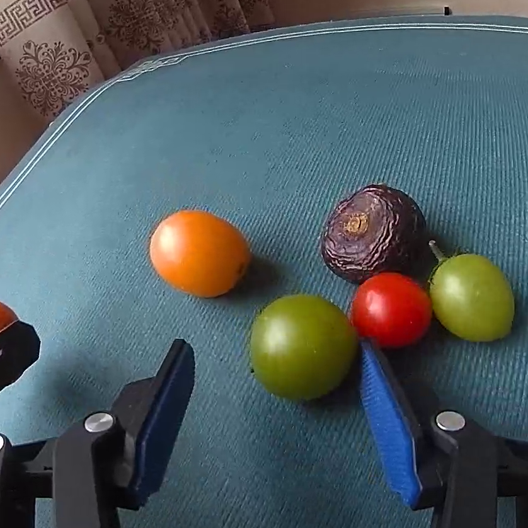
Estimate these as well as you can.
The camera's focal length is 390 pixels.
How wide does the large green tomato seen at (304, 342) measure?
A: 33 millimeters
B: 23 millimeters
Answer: A
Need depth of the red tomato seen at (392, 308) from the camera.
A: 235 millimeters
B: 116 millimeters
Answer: B
